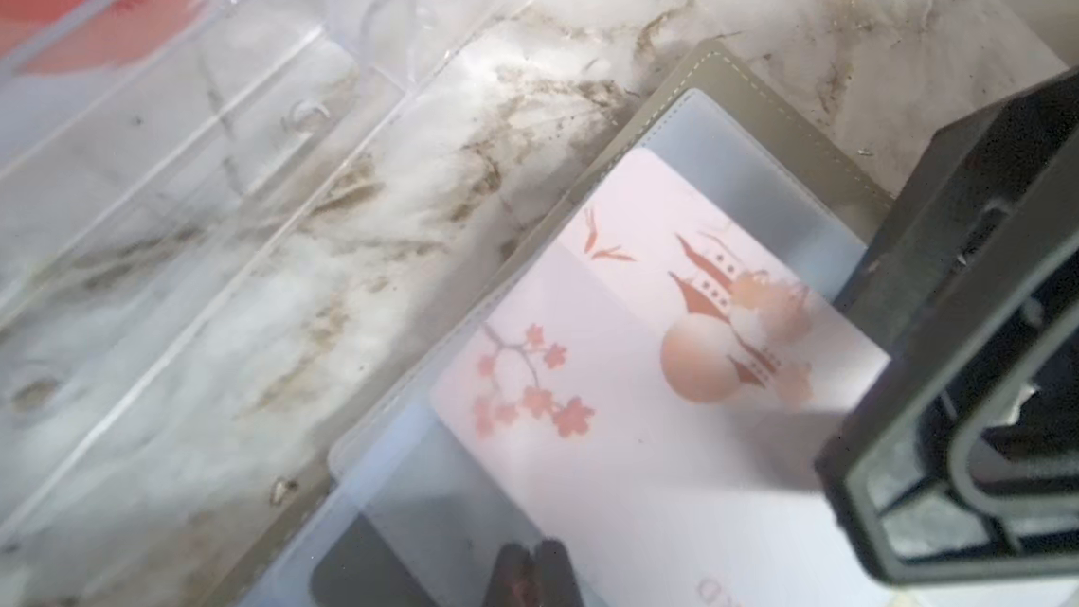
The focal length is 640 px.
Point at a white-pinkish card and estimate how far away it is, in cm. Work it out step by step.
Position in the image: (646, 392)
Edge pixels: (612, 606), (881, 352)
Size in the image = √((881 - 612)² + (606 - 352)²) = 370 px
Real size ≈ 5.6 cm
Depth = focal length × real size / size in the image = 640 × 5.6 / 370 = 9.7 cm
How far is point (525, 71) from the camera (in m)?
0.15
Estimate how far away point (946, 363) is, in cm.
7.4
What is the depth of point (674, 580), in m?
0.09
